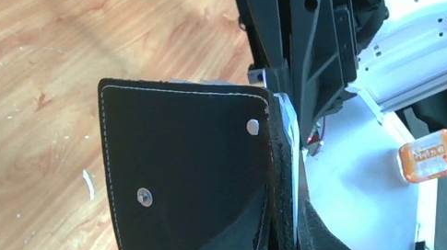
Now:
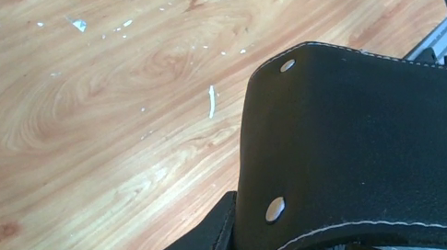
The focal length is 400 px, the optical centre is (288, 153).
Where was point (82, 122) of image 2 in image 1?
out of view
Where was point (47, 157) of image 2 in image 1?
out of view
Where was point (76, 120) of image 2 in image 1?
out of view
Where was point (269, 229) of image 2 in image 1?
moved
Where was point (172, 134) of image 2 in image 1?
[57, 227]
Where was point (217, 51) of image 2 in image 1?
[79, 137]
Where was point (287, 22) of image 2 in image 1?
hidden
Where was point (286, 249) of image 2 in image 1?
moved
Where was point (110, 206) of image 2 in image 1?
out of view
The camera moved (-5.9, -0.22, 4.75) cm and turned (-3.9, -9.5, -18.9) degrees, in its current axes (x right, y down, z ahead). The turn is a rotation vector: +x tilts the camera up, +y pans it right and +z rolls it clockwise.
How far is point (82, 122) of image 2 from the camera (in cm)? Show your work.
Same point in image 1: out of view, so can't triangulate
Depth by eye ≈ 32.9 cm
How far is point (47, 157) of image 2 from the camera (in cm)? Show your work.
Same point in image 1: out of view, so can't triangulate
Depth by eye ≈ 31.2 cm
